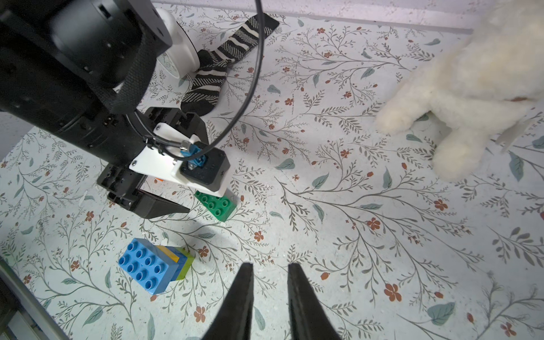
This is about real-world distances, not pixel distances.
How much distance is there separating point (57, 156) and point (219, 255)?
1.512ft

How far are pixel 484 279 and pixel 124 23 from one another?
41.5 centimetres

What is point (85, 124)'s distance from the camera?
154mm

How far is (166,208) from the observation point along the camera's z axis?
0.230 metres

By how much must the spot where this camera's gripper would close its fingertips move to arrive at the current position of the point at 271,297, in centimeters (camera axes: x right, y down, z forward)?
(0.1, 11.3, 16.0)

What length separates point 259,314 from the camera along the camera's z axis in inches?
9.85

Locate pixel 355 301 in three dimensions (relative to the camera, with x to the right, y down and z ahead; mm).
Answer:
(107, 157, 237)

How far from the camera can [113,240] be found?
0.329m

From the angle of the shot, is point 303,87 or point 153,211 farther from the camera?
point 303,87

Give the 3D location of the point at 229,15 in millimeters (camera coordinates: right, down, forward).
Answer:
(-111, -391, 526)

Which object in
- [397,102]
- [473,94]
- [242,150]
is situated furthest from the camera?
[242,150]

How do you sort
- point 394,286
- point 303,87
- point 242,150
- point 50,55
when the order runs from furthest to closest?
point 303,87 → point 242,150 → point 394,286 → point 50,55

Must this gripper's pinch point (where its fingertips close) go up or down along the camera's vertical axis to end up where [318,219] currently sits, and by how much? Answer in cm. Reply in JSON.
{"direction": "down", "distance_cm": 2.3}

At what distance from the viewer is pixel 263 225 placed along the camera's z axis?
0.293 m

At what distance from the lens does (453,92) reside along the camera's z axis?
0.696 ft

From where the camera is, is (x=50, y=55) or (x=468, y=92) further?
(x=468, y=92)

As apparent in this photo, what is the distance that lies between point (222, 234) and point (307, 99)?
27.3 cm

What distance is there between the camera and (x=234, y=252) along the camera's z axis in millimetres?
286

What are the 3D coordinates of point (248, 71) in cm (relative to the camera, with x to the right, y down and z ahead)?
(-4.8, -20.0, 42.9)

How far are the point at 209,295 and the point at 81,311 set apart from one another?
0.210 metres

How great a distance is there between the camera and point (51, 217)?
37.2cm

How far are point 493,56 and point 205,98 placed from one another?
1.340 feet

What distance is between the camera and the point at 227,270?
278mm

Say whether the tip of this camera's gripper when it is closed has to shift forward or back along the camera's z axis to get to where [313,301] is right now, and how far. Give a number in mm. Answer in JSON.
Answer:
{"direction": "back", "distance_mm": 24}

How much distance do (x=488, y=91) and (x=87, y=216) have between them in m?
0.586

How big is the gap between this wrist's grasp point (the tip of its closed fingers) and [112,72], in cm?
16.8
